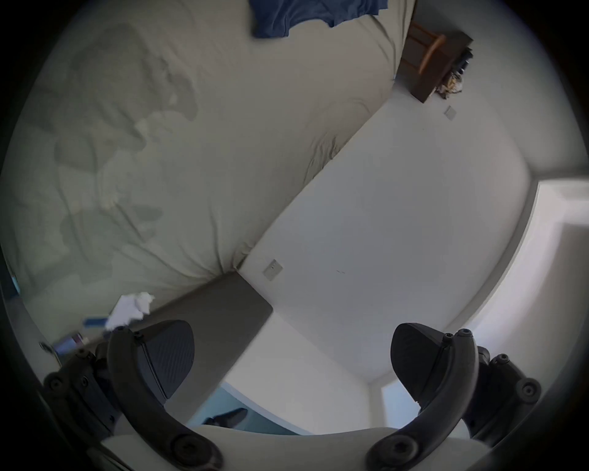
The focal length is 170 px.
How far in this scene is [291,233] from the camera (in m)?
1.37

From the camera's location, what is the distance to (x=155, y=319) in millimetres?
631

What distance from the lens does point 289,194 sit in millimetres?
1156

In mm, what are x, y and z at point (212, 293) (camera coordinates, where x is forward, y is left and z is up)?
(1077, 569, -395)

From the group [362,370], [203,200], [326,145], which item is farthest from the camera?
[362,370]

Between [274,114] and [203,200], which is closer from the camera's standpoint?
[274,114]

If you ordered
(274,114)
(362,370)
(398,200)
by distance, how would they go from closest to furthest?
1. (274,114)
2. (398,200)
3. (362,370)

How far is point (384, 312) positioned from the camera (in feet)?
4.13

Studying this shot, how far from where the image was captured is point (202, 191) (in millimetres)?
470

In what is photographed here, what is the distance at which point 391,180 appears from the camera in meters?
1.15

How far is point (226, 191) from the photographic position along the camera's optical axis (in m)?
0.57

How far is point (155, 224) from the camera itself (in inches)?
15.25

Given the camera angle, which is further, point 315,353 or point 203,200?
point 315,353

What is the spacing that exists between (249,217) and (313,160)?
0.51 meters

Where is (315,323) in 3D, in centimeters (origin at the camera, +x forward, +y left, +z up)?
(140.9, -18.4, -76.6)

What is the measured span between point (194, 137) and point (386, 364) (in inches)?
83.74

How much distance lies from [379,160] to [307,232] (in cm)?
78.9

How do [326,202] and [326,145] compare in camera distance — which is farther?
[326,202]

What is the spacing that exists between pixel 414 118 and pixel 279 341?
7.067 ft

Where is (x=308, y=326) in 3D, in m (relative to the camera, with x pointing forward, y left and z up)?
(1.429, -0.119, -0.810)

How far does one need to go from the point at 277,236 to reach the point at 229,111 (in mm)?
1121

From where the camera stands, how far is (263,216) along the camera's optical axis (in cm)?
108.6

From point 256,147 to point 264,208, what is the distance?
509 millimetres
